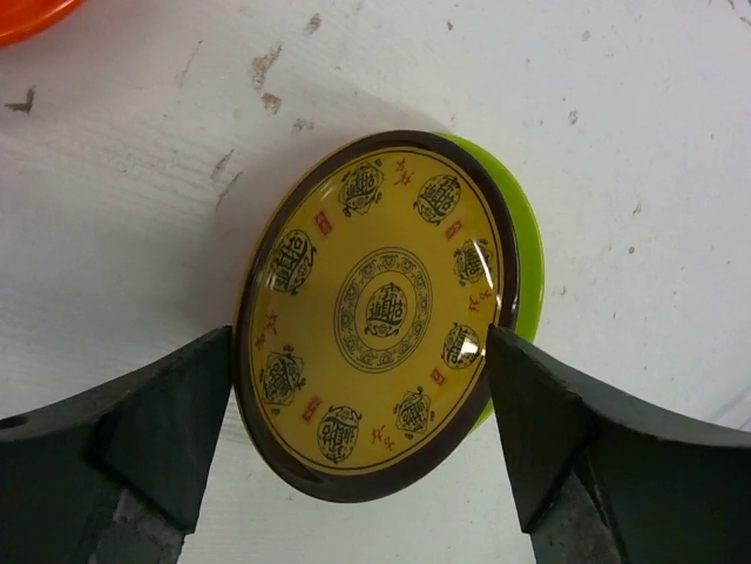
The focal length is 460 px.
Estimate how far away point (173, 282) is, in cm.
18.0
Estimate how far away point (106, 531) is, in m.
0.079
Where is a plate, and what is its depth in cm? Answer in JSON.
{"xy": [384, 269], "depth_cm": 17.1}
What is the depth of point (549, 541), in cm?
9.8
